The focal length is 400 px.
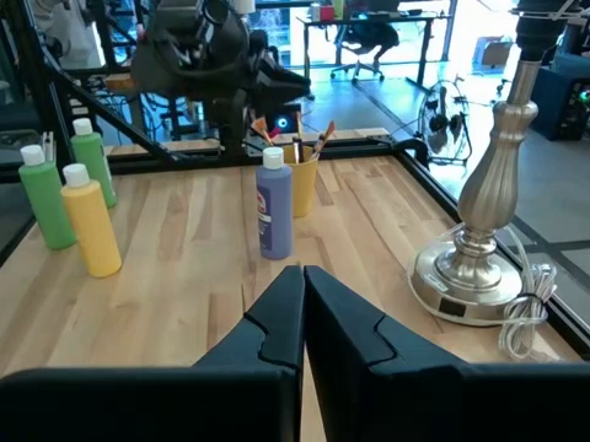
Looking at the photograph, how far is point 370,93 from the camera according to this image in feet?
13.616

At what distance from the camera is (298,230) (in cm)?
66.2

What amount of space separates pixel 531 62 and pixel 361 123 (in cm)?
310.0

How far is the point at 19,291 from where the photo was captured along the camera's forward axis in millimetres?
528

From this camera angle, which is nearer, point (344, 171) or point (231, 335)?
point (231, 335)

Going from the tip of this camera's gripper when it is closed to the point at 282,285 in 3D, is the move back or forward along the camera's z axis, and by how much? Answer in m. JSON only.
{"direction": "back", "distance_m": 0.019}

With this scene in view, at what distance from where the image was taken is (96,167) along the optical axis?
2.201ft

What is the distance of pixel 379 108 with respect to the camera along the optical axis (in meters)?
3.722

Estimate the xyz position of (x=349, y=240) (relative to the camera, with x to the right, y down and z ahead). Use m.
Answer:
(0.085, 0.030, 0.637)

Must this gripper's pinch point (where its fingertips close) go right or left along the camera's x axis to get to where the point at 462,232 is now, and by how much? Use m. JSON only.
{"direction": "right", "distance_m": 0.197}

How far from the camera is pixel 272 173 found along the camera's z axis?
1.728 feet

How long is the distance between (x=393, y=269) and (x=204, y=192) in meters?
0.397

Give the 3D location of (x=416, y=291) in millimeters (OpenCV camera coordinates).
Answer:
(154, 90, 521)

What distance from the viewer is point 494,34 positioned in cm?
414.8

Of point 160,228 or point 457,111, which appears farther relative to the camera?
point 457,111

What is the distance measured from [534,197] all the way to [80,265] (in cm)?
258.3

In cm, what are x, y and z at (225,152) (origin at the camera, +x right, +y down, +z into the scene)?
(-15.5, -15.1, 88.0)

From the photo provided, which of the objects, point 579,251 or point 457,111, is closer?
point 579,251

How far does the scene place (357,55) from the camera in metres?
4.460

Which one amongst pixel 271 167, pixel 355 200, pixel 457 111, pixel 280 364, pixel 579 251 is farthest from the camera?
pixel 457 111

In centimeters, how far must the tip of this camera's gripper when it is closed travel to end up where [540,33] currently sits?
35.9

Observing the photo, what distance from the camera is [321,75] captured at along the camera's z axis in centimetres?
454.4

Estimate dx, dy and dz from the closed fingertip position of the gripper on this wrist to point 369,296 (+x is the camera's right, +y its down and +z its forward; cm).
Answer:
(9.1, 8.0, 41.6)

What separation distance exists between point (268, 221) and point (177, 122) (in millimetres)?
2368

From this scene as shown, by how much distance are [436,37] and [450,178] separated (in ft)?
8.281

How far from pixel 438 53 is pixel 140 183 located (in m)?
4.436

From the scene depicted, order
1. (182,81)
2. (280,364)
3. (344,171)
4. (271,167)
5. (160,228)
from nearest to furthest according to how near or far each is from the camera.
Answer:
(280,364) < (182,81) < (271,167) < (160,228) < (344,171)
